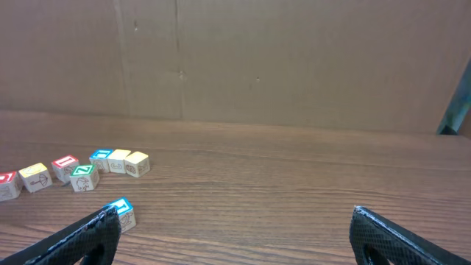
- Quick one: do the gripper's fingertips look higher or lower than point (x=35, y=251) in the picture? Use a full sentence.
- In the picture, the gripper's fingertips appear higher than point (x=35, y=251).
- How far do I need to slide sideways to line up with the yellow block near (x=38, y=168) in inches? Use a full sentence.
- The lateral move that lines the hand up with the yellow block near (x=38, y=168) is 12.2 inches left.
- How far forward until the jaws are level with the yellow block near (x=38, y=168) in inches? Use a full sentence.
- Depth-wise, along the approach, the yellow block near (x=38, y=168) lies in front of the fingers by 9.6 inches.
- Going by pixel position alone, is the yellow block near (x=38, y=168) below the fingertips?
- No.
